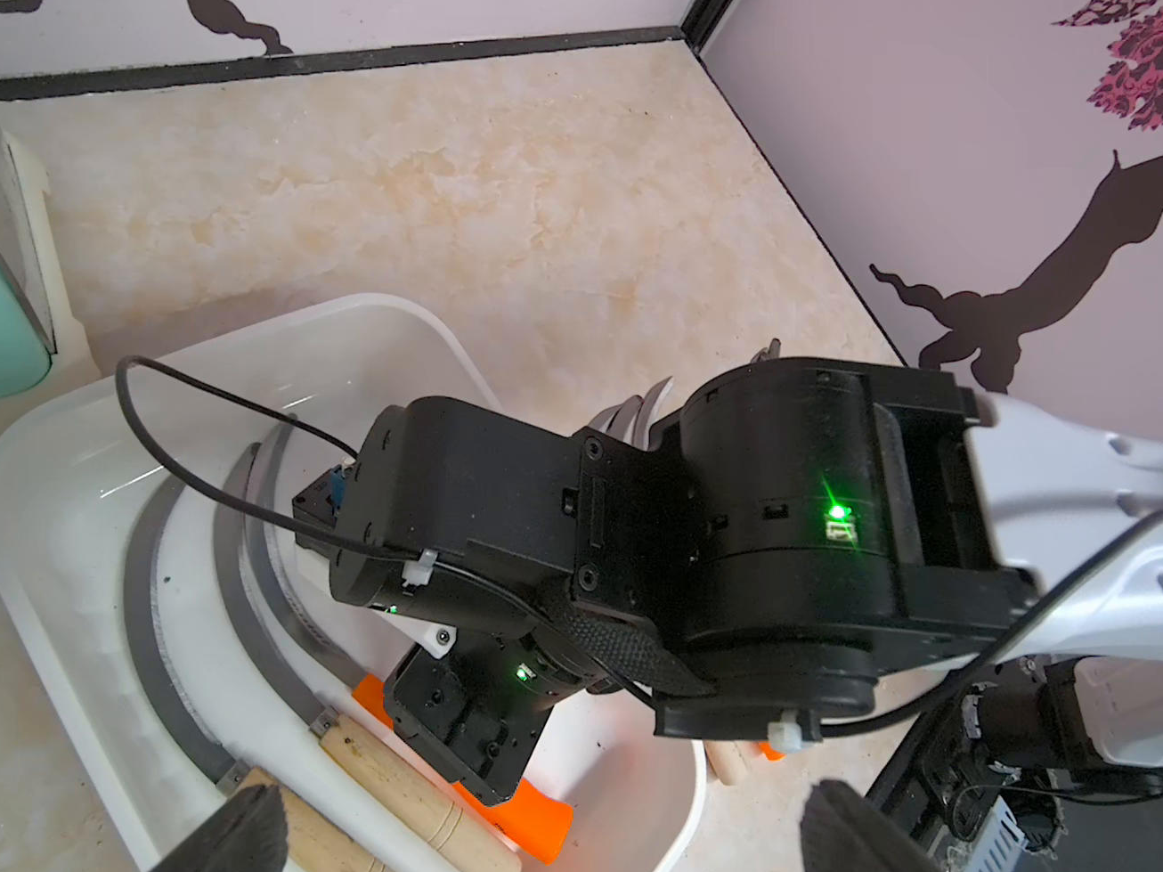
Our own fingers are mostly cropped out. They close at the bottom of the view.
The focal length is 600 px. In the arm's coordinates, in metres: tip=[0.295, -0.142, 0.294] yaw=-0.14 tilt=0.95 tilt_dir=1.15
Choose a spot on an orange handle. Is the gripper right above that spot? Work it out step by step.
Orange handle: pixel (527, 818)
Spot straight below the gripper: (353, 783)
Offset right in the picture ~ 0.096 m
Offset up in the picture ~ -0.017 m
Picture right, in the arm's axes = (cos(yaw), sin(yaw)) = (cos(-0.14), sin(-0.14)) = (0.990, -0.140)
Picture up, in the arm's axes = (-sin(yaw), cos(yaw)) = (0.140, 0.990)
Move = offset right * picture right + offset up * picture up = 0.096 * (0.990, -0.140) + (-0.017) * (0.140, 0.990) = (0.093, -0.030) m
New position = tip + move = (0.295, -0.142) + (0.093, -0.030) = (0.388, -0.172) m
Length of the move = sqrt(0.093**2 + (-0.030)**2) = 0.098 m
Lined up (within 0.02 m)? 0.098 >= 0.02, so no
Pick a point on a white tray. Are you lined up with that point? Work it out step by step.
White tray: pixel (355, 354)
Spot straight below the gripper: (353, 783)
Offset right in the picture ~ -0.031 m
Offset up in the picture ~ 0.233 m
Picture right, in the arm's axes = (cos(yaw), sin(yaw)) = (cos(-0.14), sin(-0.14)) = (0.990, -0.140)
Picture up, in the arm's axes = (-sin(yaw), cos(yaw)) = (0.140, 0.990)
Move = offset right * picture right + offset up * picture up = -0.031 * (0.990, -0.140) + 0.233 * (0.140, 0.990) = (0.002, 0.235) m
New position = tip + move = (0.295, -0.142) + (0.002, 0.235) = (0.297, 0.093) m
Length of the move = sqrt(0.002**2 + 0.235**2) = 0.235 m
Lined up (within 0.02 m)? 0.235 >= 0.02, so no
